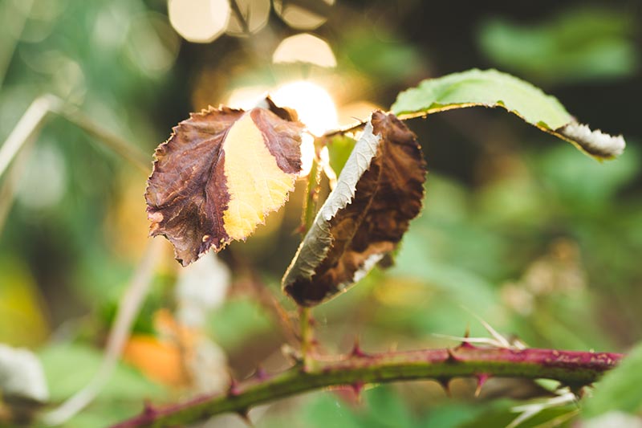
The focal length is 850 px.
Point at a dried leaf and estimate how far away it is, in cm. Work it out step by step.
Location: (360, 213)
Opposite edges: (304, 304), (410, 131)
Size in pixels = √((410 - 304)² + (304 - 131)²) = 203 px
True size ≈ 5.0 cm
Depth = focal length · true size / size in pixels = 850 · 5.0 / 203 = 20.9 cm
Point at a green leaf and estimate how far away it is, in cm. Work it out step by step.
Location: (507, 99)
Opposite edges: (400, 93), (623, 138)
Size in pixels = √((623 - 400)² + (138 - 93)²) = 227 px
True size ≈ 5.8 cm
Depth = focal length · true size / size in pixels = 850 · 5.8 / 227 = 21.7 cm
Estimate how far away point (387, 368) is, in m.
0.226
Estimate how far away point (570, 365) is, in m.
0.210
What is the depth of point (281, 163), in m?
0.201
